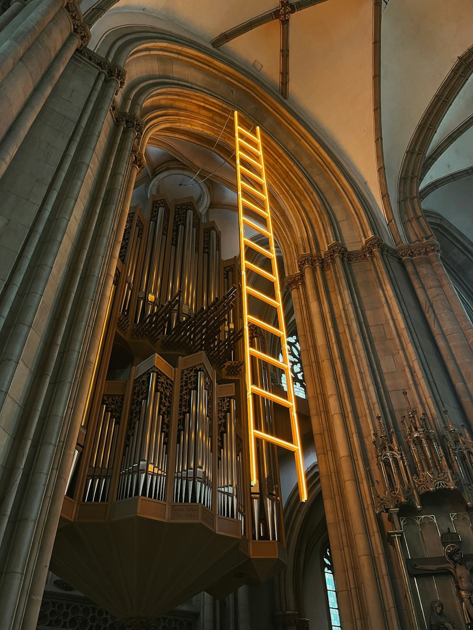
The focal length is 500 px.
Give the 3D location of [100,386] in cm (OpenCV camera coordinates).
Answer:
(-181, 95, 663)

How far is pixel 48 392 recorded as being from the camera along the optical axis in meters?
4.05

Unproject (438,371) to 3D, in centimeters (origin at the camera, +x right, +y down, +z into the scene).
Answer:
(297, 83, 732)

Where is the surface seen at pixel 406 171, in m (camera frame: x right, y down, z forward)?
(3.65, -3.08, 10.71)

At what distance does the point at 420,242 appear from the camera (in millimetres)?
9234

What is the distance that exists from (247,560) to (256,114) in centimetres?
921

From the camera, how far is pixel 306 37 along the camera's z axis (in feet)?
36.0

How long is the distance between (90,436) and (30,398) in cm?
235

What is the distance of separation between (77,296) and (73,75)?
3.26 m

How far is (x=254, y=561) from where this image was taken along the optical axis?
6.53 m

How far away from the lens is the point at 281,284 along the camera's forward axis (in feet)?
48.7

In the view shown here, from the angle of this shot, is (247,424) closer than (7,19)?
No

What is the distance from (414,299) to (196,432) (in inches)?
175

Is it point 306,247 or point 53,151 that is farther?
point 306,247

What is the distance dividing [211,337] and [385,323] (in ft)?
9.69

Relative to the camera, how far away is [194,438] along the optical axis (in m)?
6.34

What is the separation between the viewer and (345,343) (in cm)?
791

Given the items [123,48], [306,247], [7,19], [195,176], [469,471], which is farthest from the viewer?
[195,176]

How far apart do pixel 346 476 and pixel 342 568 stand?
3.60ft

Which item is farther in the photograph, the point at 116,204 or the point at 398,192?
the point at 398,192

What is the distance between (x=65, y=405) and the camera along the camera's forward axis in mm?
4027

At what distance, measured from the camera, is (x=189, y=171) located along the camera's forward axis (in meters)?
13.6

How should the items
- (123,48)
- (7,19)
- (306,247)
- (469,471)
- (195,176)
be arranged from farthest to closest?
(195,176), (306,247), (123,48), (469,471), (7,19)
